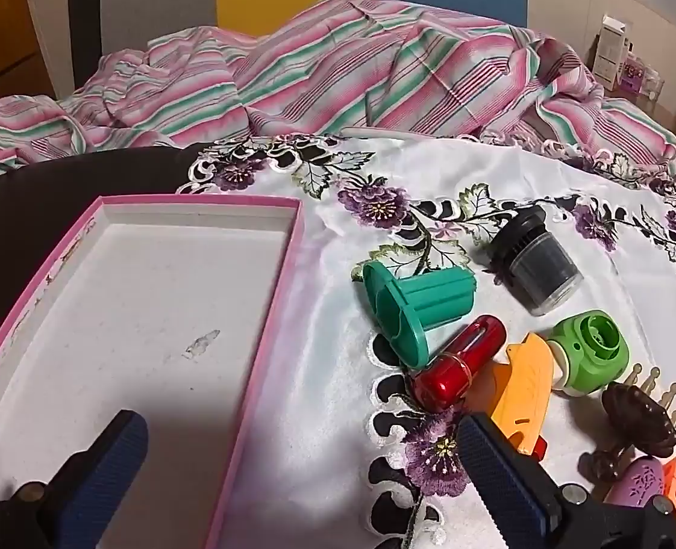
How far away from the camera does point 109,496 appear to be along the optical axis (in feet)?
0.219

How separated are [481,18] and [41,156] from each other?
949mm

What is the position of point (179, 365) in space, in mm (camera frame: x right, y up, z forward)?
(-93, -53, 200)

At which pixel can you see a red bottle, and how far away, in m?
[458,363], 0.190 m

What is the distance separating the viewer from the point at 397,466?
0.560 feet

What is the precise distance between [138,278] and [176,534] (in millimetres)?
183

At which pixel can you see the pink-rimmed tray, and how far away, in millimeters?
(272, 318), 195 millimeters

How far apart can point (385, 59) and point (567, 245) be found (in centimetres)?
39.7

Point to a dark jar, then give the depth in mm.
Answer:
(537, 266), 235 mm

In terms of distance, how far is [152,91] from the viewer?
0.563 metres

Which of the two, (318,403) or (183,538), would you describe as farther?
(318,403)

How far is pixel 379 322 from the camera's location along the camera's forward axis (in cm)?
23.2

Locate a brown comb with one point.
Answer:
[636, 417]

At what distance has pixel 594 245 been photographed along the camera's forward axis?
0.978ft

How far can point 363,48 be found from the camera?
51.7 cm

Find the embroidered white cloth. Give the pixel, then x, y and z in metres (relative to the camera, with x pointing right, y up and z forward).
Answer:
[335,486], at (0.001, -0.105, 0.162)

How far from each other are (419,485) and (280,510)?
0.071m

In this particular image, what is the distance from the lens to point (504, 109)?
44.3 cm

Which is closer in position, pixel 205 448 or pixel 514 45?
pixel 205 448

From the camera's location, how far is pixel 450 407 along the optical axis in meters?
0.196

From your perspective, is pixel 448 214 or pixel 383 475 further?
pixel 448 214

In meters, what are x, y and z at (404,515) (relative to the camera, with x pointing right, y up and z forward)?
(0.036, -0.117, 0.152)
